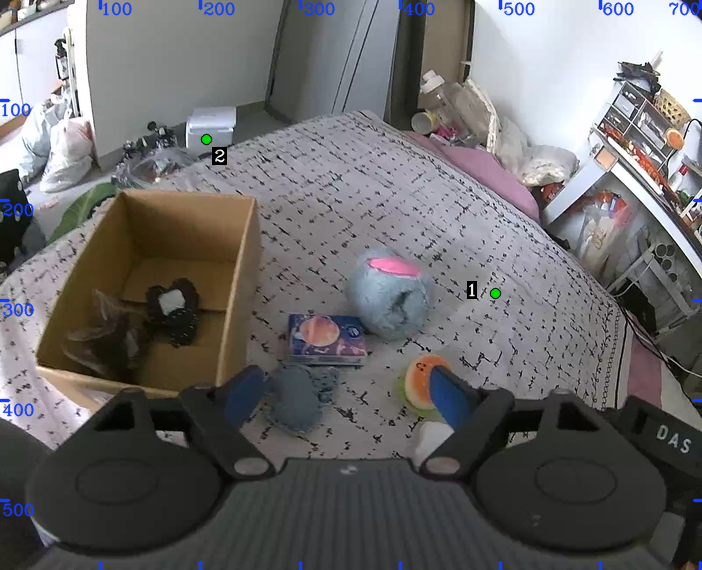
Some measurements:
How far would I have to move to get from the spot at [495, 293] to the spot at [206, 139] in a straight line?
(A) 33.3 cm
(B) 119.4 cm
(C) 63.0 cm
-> B
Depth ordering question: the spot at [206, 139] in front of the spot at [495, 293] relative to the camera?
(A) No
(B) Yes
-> A
